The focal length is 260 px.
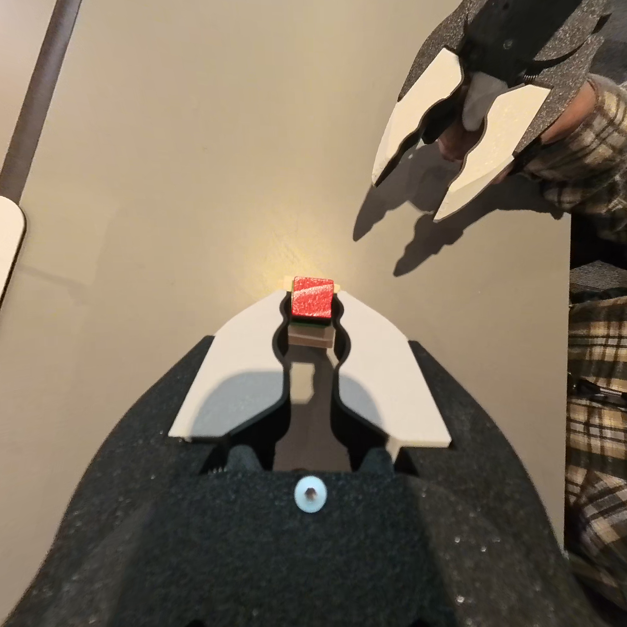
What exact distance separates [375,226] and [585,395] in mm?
308

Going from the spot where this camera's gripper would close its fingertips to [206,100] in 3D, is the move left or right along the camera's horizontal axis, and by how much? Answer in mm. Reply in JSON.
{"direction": "left", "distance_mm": 114}

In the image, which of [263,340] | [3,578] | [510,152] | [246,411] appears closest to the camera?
[246,411]

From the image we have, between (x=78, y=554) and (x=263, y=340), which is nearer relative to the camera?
(x=78, y=554)

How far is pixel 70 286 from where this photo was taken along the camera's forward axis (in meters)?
0.251

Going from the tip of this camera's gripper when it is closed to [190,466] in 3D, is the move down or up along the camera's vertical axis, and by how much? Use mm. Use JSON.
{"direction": "down", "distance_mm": 43}

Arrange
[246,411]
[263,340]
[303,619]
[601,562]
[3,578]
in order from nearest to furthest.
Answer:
[303,619] < [246,411] < [263,340] < [3,578] < [601,562]

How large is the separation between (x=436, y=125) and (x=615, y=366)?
0.333 meters

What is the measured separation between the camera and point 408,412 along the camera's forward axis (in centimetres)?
6.9

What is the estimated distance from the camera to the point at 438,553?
43mm

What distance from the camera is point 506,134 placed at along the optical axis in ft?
0.552

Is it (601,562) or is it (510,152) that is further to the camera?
(601,562)

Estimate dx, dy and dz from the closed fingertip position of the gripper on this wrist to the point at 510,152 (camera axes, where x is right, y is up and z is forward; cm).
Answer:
(12.6, 9.2, 2.4)

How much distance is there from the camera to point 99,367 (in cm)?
24.5

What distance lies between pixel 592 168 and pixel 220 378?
1.188ft

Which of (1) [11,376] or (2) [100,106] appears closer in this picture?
(1) [11,376]

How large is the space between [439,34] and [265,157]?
173 mm

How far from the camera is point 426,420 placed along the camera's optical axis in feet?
0.221

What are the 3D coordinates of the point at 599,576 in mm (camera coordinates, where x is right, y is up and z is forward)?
(296, -272, 272)

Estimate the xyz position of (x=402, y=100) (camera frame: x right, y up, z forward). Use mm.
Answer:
(63, 152, 187)

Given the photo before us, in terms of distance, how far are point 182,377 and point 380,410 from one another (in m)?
0.057

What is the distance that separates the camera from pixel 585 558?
28.0 centimetres

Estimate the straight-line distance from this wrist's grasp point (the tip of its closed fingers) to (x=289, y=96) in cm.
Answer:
27.6

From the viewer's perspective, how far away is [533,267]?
0.957ft

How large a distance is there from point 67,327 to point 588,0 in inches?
17.49

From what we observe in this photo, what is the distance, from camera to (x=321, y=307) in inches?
5.19

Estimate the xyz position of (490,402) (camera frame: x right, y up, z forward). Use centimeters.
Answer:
(18.2, -9.2, 27.1)
